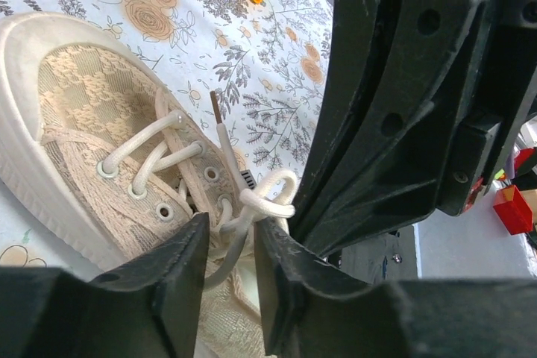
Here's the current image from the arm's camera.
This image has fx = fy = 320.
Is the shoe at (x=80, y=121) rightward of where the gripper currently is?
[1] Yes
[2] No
2
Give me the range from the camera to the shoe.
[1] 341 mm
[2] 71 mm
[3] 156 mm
3
